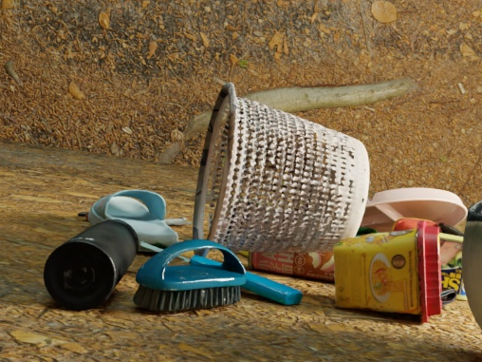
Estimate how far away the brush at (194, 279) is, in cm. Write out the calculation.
Edge pixels: (136, 280), (244, 269)
Physical size across the view ≈ 11.4 cm
Size in the image = sqrt((244 - 136)^2 + (280 - 269)^2) = 109 px
Focal length ≈ 870 px
Depth = focal length * physical size / size in the image = 870 * 11.4 / 109 = 91.0 cm
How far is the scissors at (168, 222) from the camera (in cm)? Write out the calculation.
Edge pixels: (76, 215), (189, 222)
Physical size across the view ≈ 19.2 cm
Size in the image = sqrt((189 - 76)^2 + (222 - 215)^2) = 113 px
Depth = focal length * physical size / size in the image = 870 * 19.2 / 113 = 147.8 cm
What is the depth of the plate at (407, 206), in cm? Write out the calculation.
Edge pixels: (363, 213), (467, 210)
Physical size across the view ≈ 16.2 cm
Size in the image = sqrt((467 - 363)^2 + (213 - 210)^2) = 104 px
Depth = focal length * physical size / size in the image = 870 * 16.2 / 104 = 135.5 cm
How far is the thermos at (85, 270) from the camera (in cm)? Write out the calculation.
Edge pixels: (44, 263), (131, 263)
Physical size across the view ≈ 9.4 cm
Size in the image = 131 - 44 = 87 px
Depth = focal length * physical size / size in the image = 870 * 9.4 / 87 = 94.0 cm
